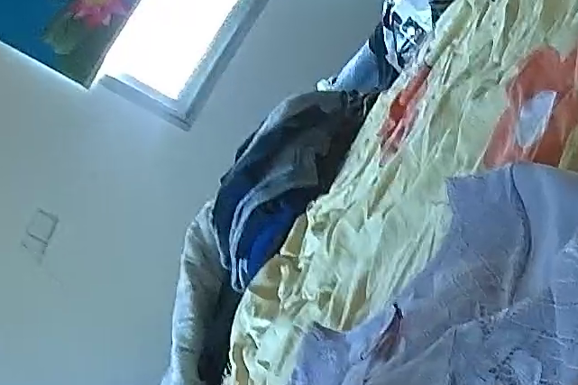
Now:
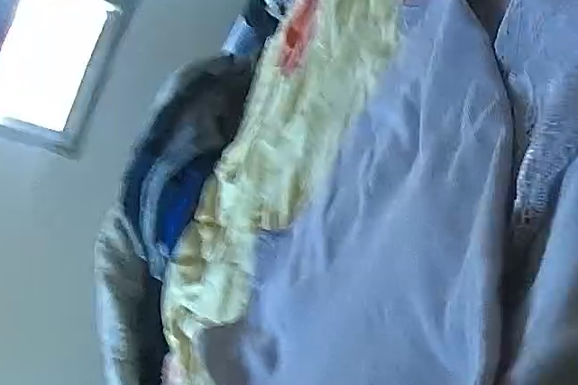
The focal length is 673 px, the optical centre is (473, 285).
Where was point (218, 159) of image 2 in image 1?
[311, 202]
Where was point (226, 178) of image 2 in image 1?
[314, 226]
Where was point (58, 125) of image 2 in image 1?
[173, 93]
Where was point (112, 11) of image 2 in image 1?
out of view
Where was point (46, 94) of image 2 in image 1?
[166, 61]
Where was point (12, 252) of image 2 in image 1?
[106, 205]
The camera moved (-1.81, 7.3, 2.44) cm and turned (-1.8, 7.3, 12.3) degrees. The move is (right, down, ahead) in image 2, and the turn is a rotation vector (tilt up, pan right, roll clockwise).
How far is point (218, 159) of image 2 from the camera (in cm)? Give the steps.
In image 1: (311, 202)
Lens distortion: too large to triangulate
Depth ≈ 74.9 cm
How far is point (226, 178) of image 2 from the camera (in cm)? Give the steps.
In image 1: (314, 226)
Lens distortion: too large to triangulate
Depth ≈ 67.6 cm
